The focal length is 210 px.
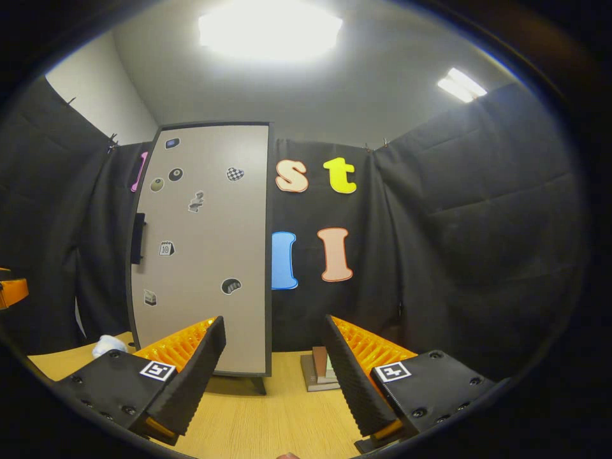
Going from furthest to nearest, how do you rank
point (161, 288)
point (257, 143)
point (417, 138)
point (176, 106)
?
point (176, 106), point (417, 138), point (257, 143), point (161, 288)

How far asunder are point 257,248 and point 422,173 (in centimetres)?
83.0

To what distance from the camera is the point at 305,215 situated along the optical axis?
1013mm

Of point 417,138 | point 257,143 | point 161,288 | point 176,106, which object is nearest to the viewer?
point 161,288

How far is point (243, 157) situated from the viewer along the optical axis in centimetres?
49.5

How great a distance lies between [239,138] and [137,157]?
99.4cm

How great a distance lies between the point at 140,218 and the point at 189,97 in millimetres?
2508

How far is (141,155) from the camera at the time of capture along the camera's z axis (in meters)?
0.910

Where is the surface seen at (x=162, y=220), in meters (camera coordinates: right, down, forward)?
(-0.340, -0.026, 0.399)

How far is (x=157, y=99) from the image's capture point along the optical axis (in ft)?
4.987

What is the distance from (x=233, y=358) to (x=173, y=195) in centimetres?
46.6

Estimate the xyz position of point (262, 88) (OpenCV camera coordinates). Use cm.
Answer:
(-43.1, -189.7, 182.0)

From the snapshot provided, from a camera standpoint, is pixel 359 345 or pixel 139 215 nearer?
pixel 359 345

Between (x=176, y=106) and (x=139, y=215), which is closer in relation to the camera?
(x=139, y=215)

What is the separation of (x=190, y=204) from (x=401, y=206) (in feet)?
2.901

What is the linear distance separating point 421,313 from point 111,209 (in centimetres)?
169.0

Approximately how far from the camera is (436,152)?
73.8 cm

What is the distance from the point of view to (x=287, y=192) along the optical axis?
1025mm

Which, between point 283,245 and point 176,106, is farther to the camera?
point 176,106

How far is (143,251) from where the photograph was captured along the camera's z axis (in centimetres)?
36.5

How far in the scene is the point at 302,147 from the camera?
3.608 feet

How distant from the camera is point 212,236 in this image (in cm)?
42.0

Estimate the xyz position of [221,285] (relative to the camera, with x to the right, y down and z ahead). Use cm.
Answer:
(-17.8, 13.8, 39.2)
